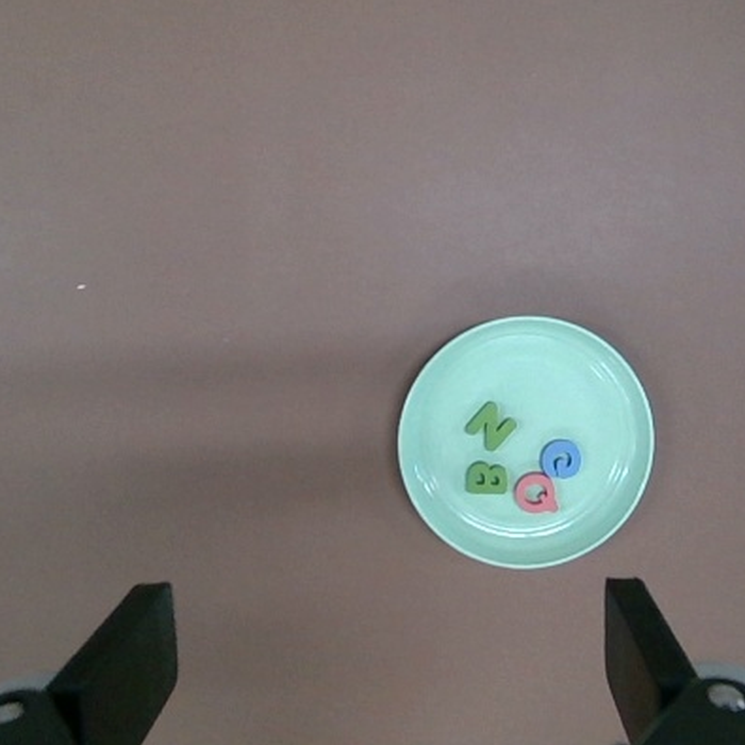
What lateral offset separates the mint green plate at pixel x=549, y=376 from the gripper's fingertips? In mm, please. right: 102 mm
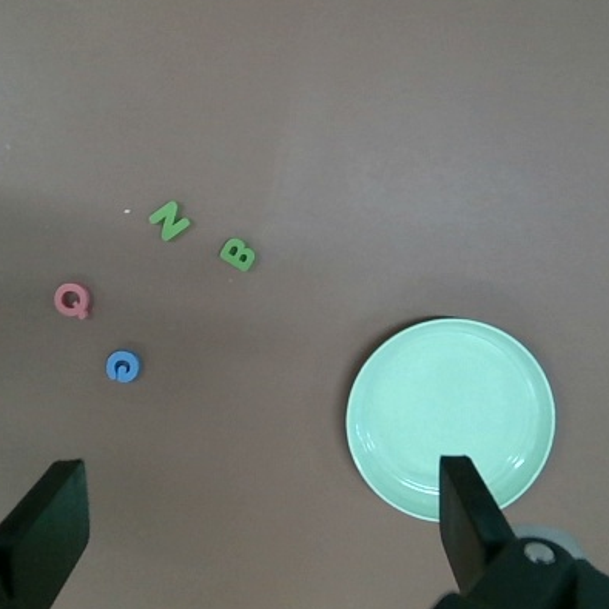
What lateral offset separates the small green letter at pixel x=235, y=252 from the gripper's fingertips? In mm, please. left: 51 mm
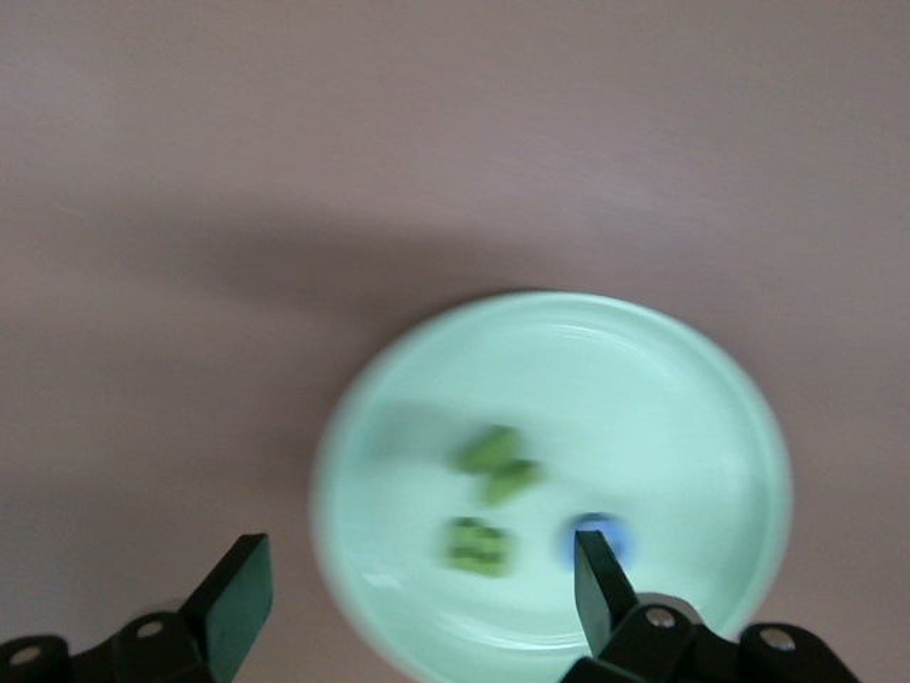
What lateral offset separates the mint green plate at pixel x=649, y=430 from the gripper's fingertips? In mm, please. right: 96 mm
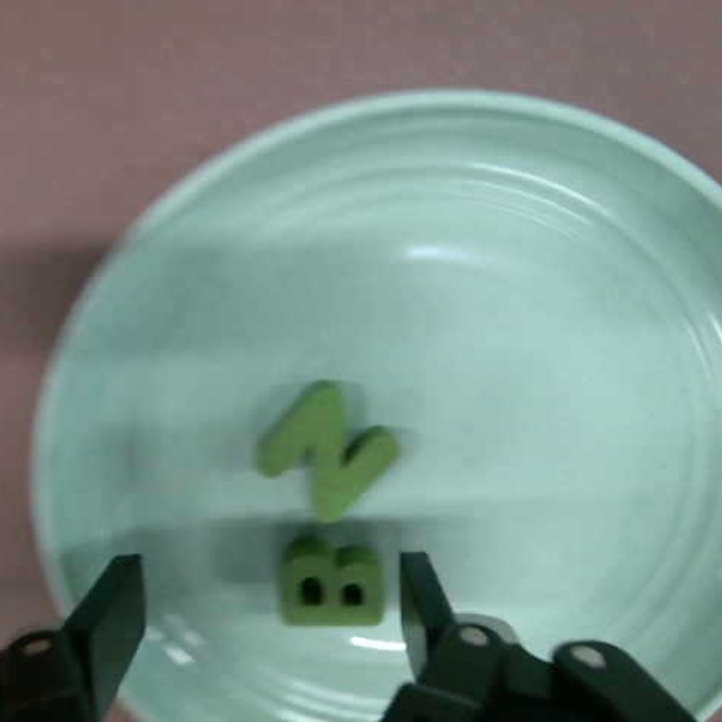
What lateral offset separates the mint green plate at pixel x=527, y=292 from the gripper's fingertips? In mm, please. right: 68 mm
